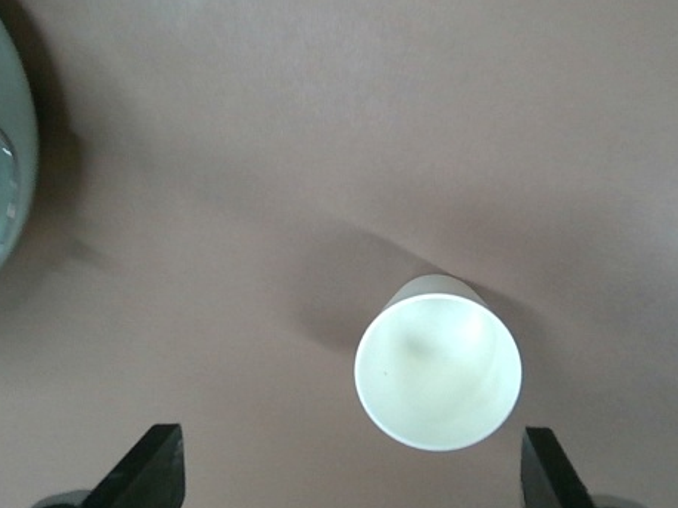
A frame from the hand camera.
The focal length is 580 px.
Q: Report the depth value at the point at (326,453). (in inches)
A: 14.7 in
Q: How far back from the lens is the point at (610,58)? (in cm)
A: 29.9 cm
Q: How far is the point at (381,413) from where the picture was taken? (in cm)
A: 27.6 cm
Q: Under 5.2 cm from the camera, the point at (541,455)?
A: no
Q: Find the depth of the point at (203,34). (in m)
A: 0.332 m
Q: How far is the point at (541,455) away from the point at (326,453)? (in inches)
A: 10.4 in
